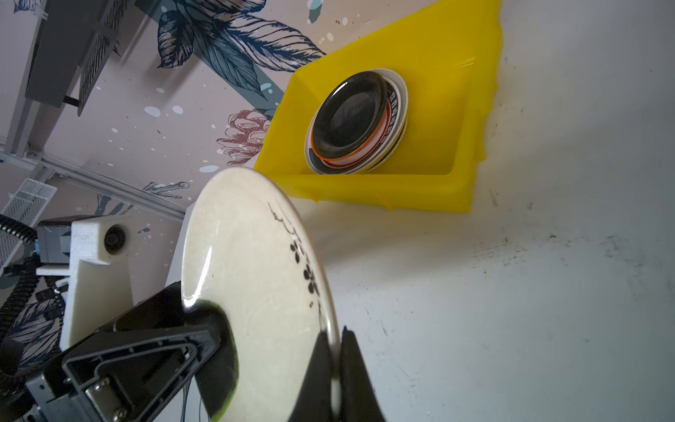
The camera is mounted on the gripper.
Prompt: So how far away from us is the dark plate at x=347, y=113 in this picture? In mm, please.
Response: Depth: 414 mm.

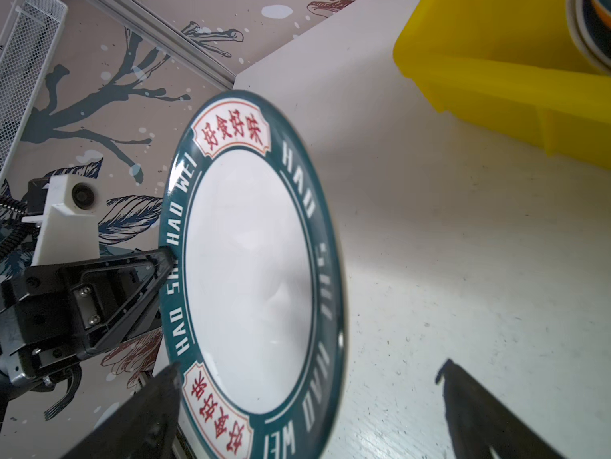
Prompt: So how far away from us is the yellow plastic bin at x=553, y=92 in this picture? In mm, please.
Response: Depth: 126 mm.

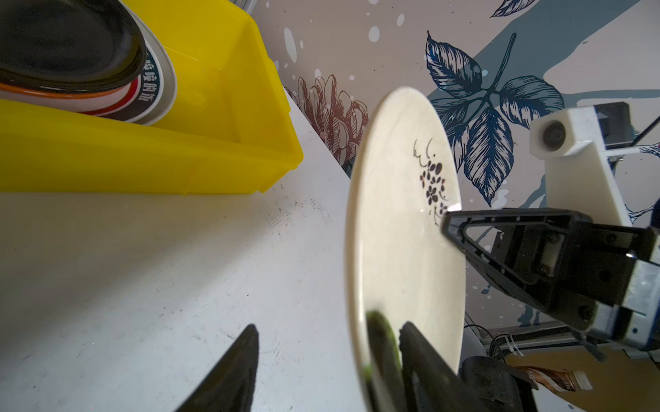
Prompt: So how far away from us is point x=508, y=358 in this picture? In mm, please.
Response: Depth: 598 mm.

